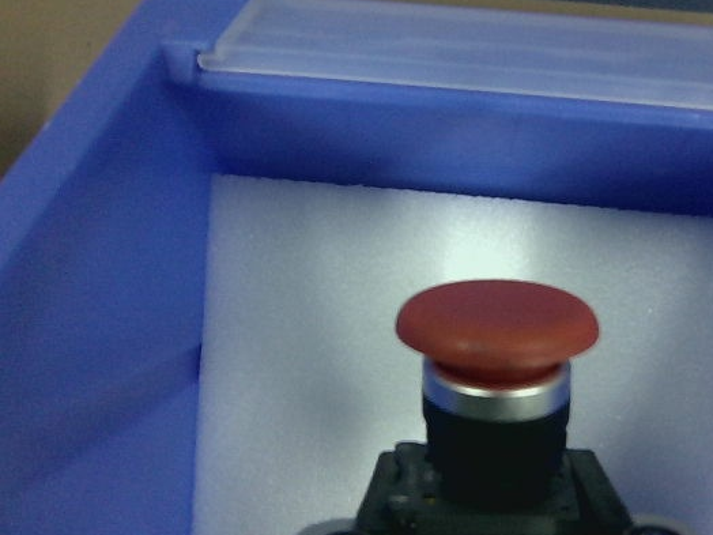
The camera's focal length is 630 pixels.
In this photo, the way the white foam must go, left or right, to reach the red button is right.
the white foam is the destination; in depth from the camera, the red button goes farther
